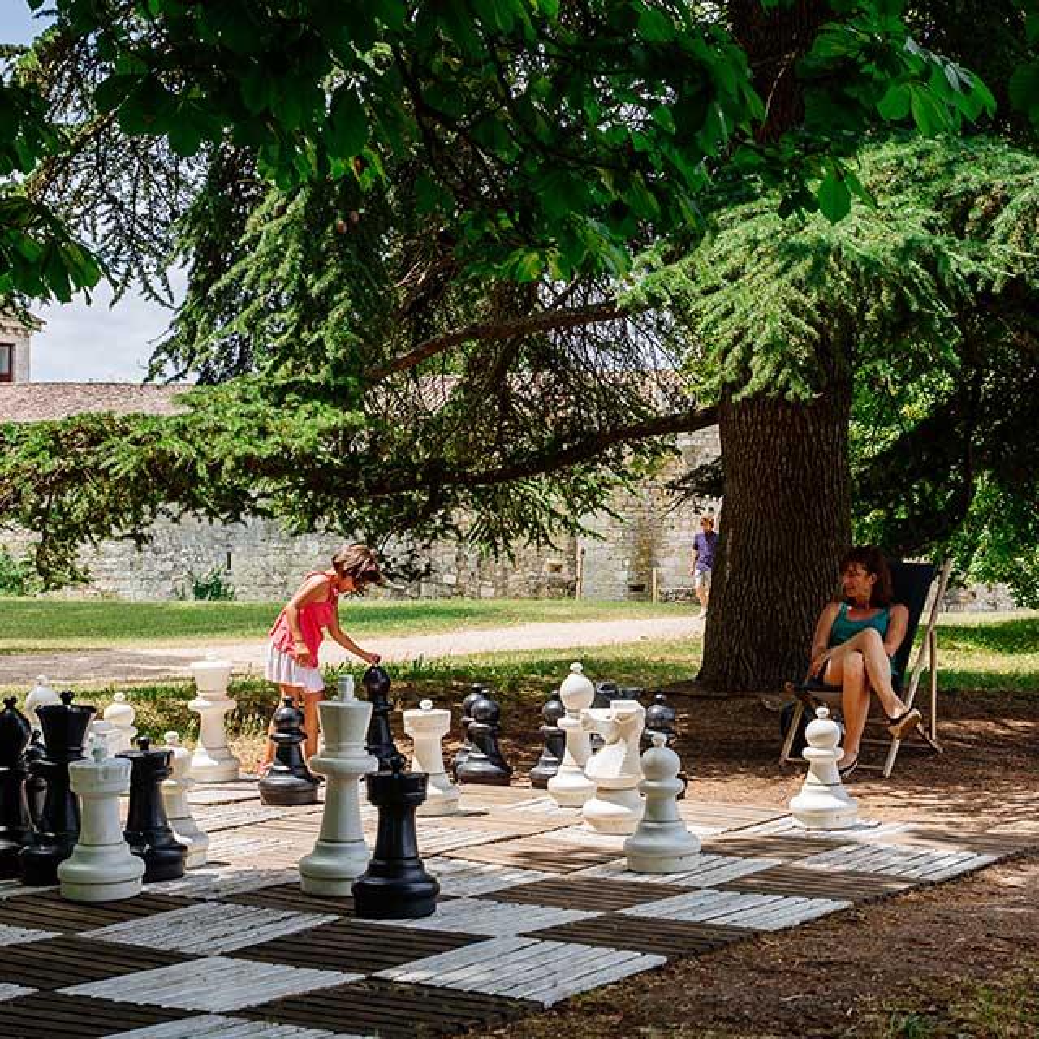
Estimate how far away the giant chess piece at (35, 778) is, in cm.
607.0
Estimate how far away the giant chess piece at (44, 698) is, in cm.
672.3
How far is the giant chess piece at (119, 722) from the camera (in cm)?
692.6
